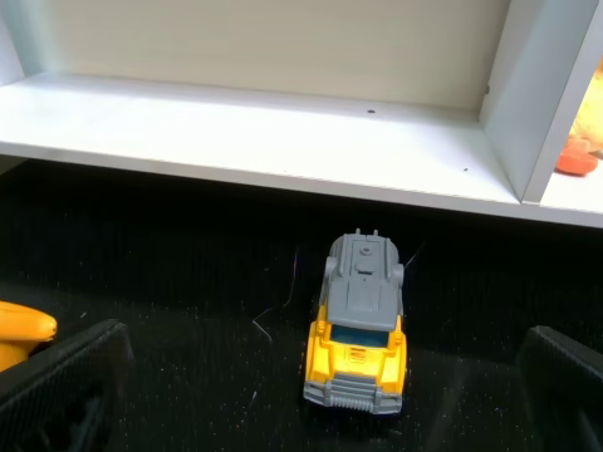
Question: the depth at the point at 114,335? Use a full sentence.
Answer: As far as I can tell, the point at 114,335 is 9.5 cm from the camera.

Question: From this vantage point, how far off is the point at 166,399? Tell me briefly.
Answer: The point at 166,399 is at a depth of 25.0 cm.

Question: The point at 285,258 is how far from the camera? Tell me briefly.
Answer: The camera depth at the point at 285,258 is 37.5 cm.

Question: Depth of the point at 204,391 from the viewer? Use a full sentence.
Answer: The point at 204,391 lies at roughly 25.6 cm from the camera.

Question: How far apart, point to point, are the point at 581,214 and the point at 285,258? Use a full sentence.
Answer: The estimated distance from the point at 285,258 to the point at 581,214 is 23.1 cm.

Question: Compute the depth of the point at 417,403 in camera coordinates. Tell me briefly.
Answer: The point at 417,403 sits 25.4 cm from the camera.

